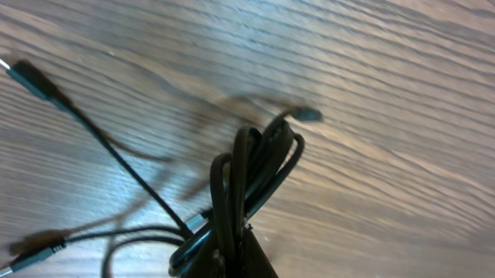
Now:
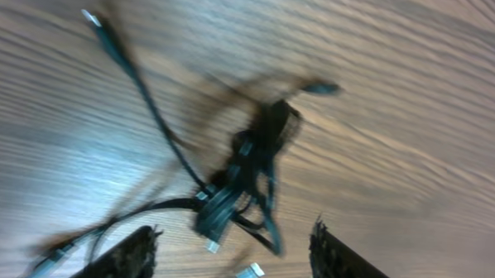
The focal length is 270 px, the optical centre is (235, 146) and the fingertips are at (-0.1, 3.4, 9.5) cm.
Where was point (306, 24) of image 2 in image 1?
[342, 47]
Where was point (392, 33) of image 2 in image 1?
[433, 55]
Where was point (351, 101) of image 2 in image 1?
[389, 124]
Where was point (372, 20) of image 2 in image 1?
[411, 43]
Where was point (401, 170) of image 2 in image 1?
[446, 197]
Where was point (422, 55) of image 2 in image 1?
[467, 77]
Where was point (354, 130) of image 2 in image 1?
[392, 154]
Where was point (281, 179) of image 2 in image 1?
[314, 203]
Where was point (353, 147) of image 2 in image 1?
[392, 172]
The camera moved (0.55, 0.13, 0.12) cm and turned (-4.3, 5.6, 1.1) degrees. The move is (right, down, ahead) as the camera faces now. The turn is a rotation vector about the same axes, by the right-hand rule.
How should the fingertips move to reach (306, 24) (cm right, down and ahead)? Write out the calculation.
Same point in image 1: (342, 47)
Lens distortion: small
With the camera's turn undone = (342, 47) rotated by (4.3, -5.6, -1.1) degrees = (313, 25)
Shift in x = 313 - 306 = 7 px, too small to triangulate
Depth by eye ≈ 18.7 cm
Right of the camera = (x - centre x) * depth / focal length = (306 - 235) * 18.7 / 270 = 4.9 cm
Down from the camera = (y - centre y) * depth / focal length = (24 - 146) * 18.7 / 270 = -8.4 cm
From the fingertips = (right, down, depth) - fingertips = (4.9, -8.4, 18.7) - (-0.1, 3.4, 9.5) = (5.0, -11.8, 9.2) cm
Between the fingers? no
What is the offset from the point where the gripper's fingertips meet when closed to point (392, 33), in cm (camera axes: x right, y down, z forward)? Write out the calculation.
Same point in image 1: (433, 55)
Lens distortion: small
With the camera's turn undone = (433, 55) rotated by (4.3, -5.6, -1.1) degrees = (398, 35)
Shift in x = 398 - 392 = 6 px, too small to triangulate
Depth by eye ≈ 20.7 cm
Right of the camera ≈ 12.2 cm
Down from the camera ≈ -8.7 cm
From the fingertips = (right, down, depth) - fingertips = (12.2, -8.7, 20.7) - (-0.1, 3.4, 9.5) = (12.3, -12.1, 11.2) cm
Between the fingers? no
